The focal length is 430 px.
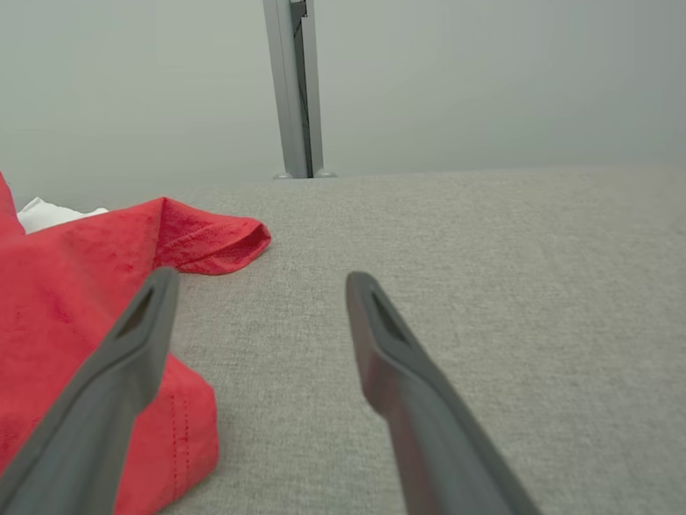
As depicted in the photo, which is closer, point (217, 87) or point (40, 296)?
point (40, 296)

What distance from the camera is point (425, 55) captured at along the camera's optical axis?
59.6 centimetres

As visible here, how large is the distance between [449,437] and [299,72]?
636 mm

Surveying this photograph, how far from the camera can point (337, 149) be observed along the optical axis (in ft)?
2.217

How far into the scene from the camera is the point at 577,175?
38.4 cm

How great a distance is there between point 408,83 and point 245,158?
269 millimetres

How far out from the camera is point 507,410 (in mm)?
188

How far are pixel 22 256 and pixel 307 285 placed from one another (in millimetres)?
148

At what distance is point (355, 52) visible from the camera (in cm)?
59.3

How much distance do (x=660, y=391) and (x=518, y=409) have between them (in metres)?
0.060

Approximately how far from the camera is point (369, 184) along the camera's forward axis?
386 mm

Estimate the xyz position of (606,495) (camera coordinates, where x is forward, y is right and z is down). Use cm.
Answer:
(16.1, 9.1, 8.3)

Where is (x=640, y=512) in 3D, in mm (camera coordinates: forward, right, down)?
(157, 100, 86)

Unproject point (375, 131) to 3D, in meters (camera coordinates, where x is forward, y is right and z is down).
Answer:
(0.659, 0.046, -0.189)

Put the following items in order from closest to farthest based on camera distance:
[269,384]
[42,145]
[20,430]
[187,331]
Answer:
1. [20,430]
2. [269,384]
3. [187,331]
4. [42,145]

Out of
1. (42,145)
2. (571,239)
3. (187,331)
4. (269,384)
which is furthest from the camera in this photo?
(42,145)

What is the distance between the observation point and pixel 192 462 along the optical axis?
149mm

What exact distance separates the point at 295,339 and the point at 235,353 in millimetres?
31

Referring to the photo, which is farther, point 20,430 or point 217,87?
point 217,87

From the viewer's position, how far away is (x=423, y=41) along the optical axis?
585mm

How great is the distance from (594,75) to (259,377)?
0.619 metres

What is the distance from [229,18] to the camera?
1.861 feet

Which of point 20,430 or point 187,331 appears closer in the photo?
point 20,430
